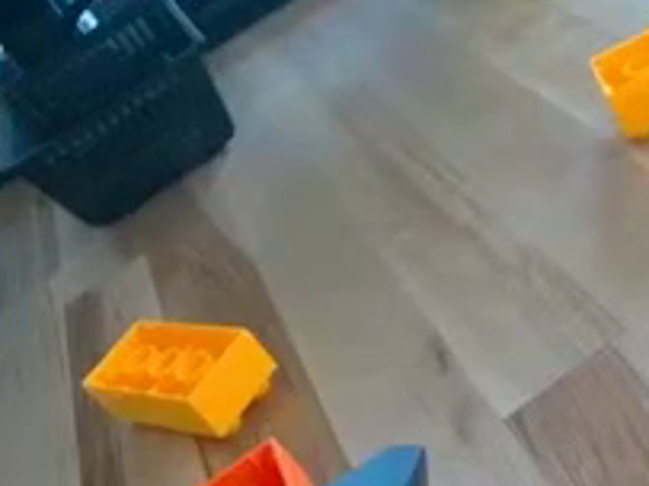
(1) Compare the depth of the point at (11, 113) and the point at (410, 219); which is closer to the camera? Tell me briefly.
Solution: The point at (410, 219) is nearer the lens.
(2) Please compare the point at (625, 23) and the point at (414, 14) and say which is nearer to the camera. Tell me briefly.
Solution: That would be the point at (625, 23).
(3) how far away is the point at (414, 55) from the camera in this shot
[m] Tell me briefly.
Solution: 0.534 m from the camera.
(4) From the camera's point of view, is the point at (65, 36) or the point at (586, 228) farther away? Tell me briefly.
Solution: the point at (65, 36)
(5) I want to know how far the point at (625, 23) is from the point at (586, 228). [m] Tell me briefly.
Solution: 0.139 m or so.
